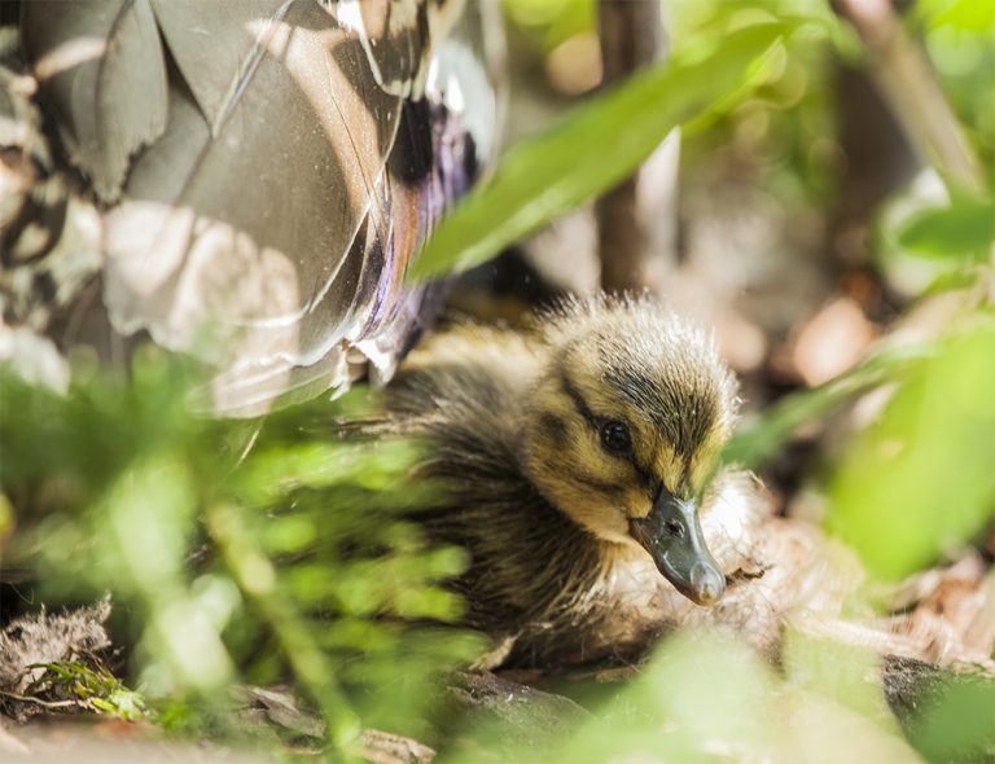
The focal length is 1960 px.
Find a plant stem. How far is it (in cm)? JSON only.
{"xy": [283, 623], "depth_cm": 21.9}
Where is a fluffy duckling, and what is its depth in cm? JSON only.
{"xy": [590, 481], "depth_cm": 27.4}
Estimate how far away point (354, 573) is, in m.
0.255
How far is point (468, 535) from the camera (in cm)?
28.6
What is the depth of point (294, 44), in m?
0.230
